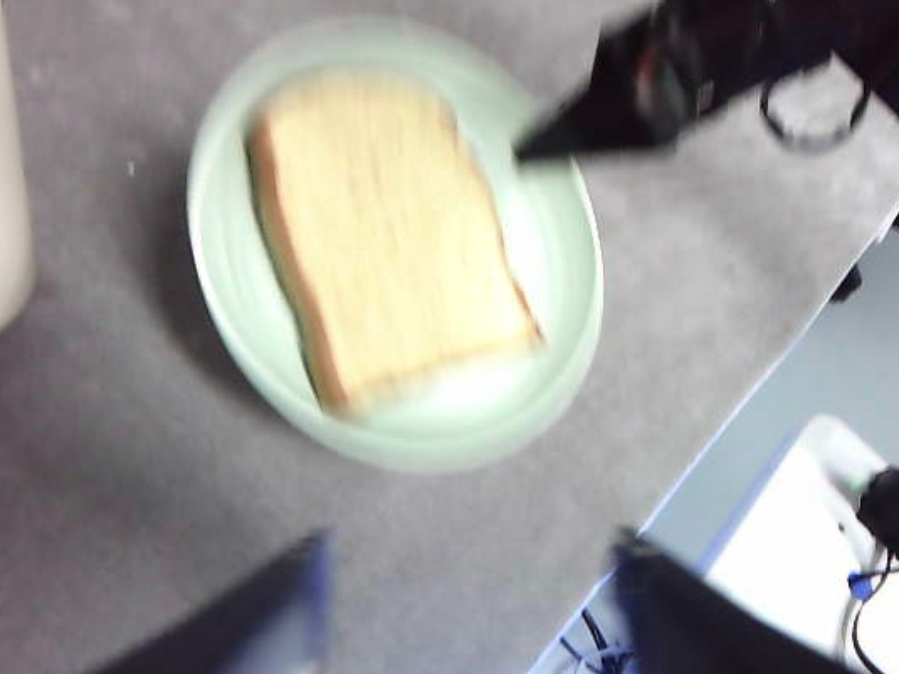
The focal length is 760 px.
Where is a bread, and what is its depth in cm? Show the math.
Position in the image: (375, 200)
Edge pixels: (276, 264), (488, 189)
Size in pixels = √((488 − 276)² + (264 − 189)²) = 225 px
True size ≈ 12.4 cm
Depth = focal length × true size / size in pixels = 760 × 12.4 / 225 = 41.9 cm
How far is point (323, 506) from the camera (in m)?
0.37
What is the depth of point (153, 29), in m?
0.46
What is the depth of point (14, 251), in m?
0.30
